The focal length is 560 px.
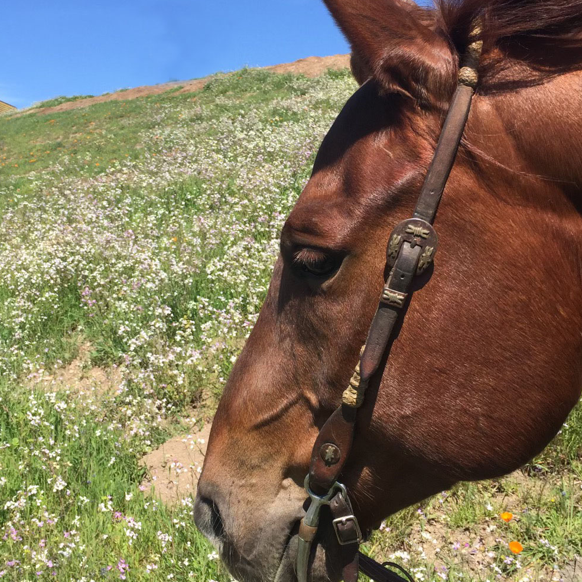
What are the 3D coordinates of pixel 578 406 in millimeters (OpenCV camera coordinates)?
(1777, 708, 3523)

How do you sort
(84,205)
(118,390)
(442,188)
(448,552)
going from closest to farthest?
(442,188), (448,552), (118,390), (84,205)

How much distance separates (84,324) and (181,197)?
3.62 m

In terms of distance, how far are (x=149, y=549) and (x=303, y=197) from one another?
2454mm

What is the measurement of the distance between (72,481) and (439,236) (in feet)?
10.5

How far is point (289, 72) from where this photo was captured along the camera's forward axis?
26.9 metres

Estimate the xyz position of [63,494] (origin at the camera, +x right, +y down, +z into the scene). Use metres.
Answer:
(-1.45, 1.29, 3.58)

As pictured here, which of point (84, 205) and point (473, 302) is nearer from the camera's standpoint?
point (473, 302)

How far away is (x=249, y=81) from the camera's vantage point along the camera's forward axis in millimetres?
25412

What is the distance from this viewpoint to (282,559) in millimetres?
1593

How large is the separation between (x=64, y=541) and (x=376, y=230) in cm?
269

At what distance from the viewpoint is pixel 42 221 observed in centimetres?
956

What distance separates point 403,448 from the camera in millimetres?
1410

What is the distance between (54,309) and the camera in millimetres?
5925

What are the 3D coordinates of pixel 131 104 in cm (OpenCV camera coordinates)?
(-769, -897, 2623)

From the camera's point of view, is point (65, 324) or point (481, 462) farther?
point (65, 324)

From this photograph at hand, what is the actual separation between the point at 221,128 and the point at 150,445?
11800mm

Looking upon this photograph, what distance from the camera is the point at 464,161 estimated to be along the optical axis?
1.29 metres

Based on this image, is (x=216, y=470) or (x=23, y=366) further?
(x=23, y=366)

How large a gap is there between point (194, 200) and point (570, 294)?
303 inches

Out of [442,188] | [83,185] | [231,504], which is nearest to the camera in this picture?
[442,188]

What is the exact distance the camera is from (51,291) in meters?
6.17

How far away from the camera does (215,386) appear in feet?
14.5
